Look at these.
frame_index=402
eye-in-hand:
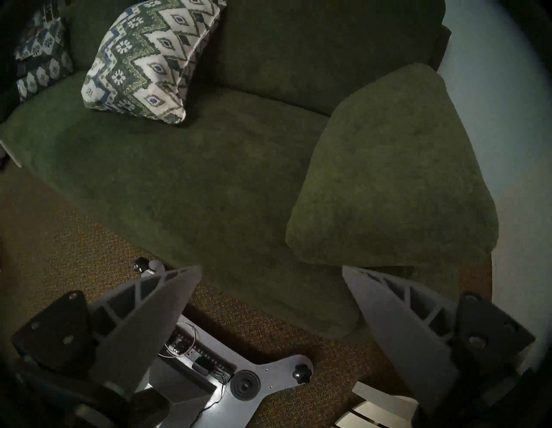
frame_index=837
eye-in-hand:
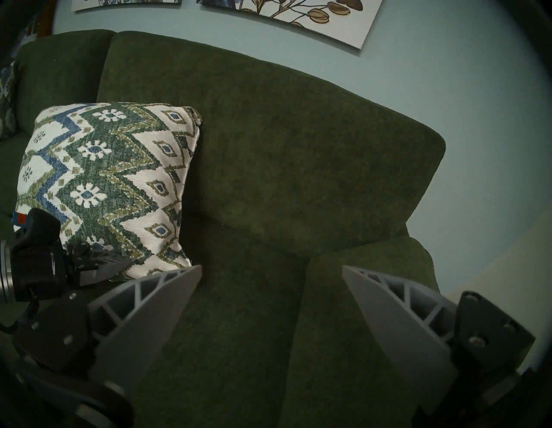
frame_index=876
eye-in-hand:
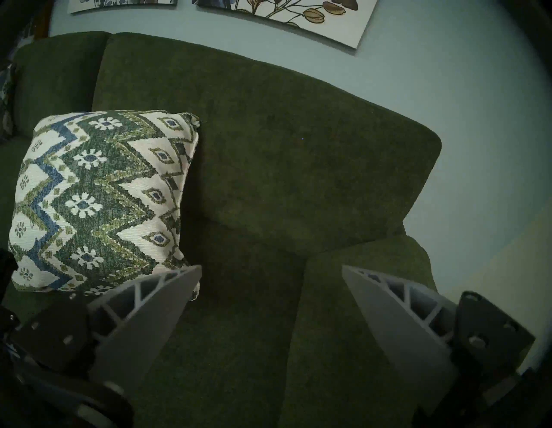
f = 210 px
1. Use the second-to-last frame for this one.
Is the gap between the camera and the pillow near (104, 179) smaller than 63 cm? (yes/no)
yes
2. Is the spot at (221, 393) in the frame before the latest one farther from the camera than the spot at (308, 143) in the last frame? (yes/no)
no
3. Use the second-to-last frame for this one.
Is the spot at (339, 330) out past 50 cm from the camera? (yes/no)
no
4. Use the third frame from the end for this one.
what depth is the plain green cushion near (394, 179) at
24.5 cm
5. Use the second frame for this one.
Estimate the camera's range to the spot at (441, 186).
81.1 cm
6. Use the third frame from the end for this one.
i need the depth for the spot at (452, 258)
20.8 cm
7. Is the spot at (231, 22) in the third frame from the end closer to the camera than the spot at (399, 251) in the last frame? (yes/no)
no
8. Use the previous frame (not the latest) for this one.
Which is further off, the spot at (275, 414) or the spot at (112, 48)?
the spot at (112, 48)
